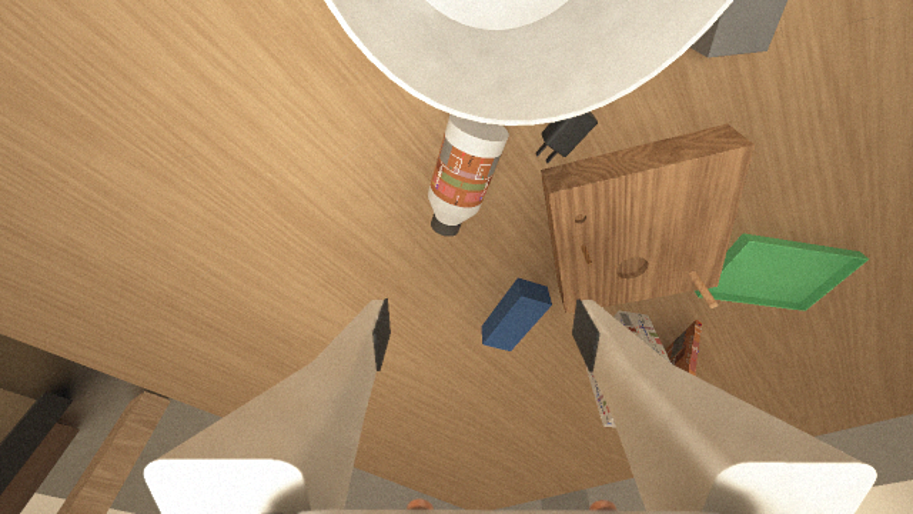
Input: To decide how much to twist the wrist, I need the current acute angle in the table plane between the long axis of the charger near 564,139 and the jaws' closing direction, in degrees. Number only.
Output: 56
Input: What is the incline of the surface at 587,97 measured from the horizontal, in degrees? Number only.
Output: 89
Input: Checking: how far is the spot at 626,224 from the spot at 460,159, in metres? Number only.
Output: 0.180
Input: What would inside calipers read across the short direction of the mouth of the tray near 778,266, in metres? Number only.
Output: 0.092
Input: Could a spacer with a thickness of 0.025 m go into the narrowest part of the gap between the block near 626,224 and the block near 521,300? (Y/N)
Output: N.
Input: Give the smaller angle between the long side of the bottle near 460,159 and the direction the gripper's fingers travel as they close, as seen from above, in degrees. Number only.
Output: 74
